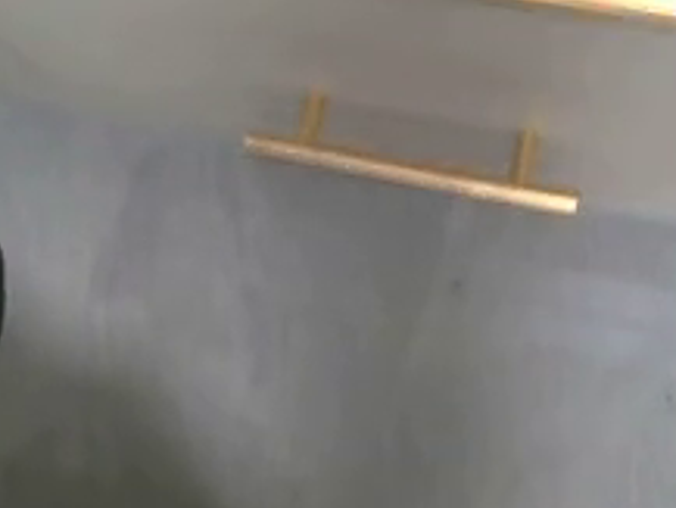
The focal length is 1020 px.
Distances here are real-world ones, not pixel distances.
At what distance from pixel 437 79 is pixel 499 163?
0.361 ft

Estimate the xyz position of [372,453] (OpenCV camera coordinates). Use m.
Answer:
(0.022, 0.126, 0.642)

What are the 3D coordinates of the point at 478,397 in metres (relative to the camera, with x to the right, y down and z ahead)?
(0.088, 0.090, 0.639)

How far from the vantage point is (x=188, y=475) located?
65.7 centimetres

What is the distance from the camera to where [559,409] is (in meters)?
0.632

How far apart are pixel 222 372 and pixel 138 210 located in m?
0.122

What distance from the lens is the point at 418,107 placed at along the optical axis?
0.415 meters

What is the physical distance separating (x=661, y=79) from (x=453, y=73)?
7.3 centimetres

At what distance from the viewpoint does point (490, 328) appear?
0.643m

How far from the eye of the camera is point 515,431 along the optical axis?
2.078 ft

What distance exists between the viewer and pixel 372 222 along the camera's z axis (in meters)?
0.659

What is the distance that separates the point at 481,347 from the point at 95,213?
269 millimetres

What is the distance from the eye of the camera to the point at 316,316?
2.154 ft

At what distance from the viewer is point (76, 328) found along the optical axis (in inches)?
26.56

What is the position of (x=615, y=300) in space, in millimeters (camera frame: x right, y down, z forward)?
(172, 29, 637)

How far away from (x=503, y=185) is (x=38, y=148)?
1.174ft

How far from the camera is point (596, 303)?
2.093ft

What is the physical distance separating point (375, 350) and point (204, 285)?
0.120 metres
